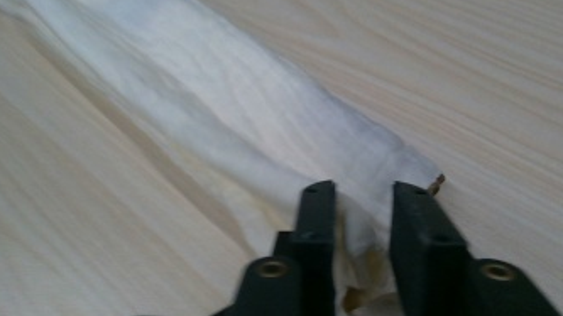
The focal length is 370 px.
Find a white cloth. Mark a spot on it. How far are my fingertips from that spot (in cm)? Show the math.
Where the fingertips would meet: pixel (354, 205), depth ≈ 11.2 cm
White cloth: pixel (230, 108), depth ≈ 16.1 cm
Ahead = object depth - fingertip depth = 16.1 - 11.2 = 4.9 cm
Right of the fingertips ≈ -5.0 cm
Down from the fingertips ≈ -3.9 cm
Total distance = √(ahead² + right² + down²) = √(4.9² + (-5.0)² + (-3.9)²) = 8.0 cm
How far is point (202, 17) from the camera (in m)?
0.180
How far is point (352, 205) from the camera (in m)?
0.114
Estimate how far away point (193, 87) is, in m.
0.168
